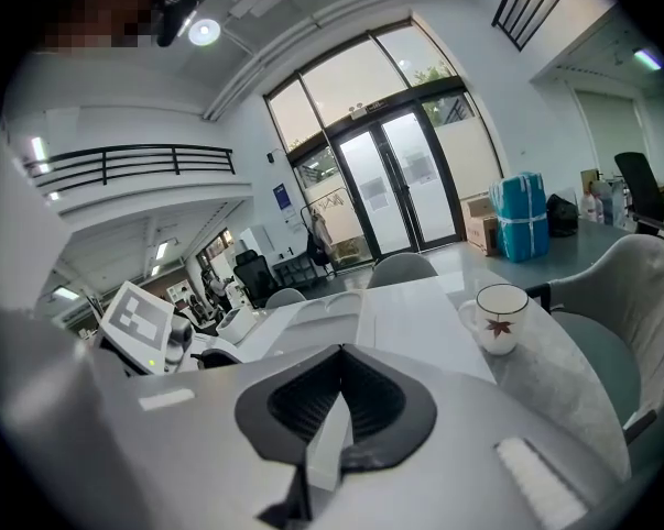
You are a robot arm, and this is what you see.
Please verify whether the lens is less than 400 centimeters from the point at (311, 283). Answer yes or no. yes
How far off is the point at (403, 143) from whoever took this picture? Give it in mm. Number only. 2071
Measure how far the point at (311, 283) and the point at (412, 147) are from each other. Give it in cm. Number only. 284.6
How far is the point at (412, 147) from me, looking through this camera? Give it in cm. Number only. 204.4
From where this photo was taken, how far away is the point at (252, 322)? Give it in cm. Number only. 69.2
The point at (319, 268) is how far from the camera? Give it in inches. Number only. 126.6
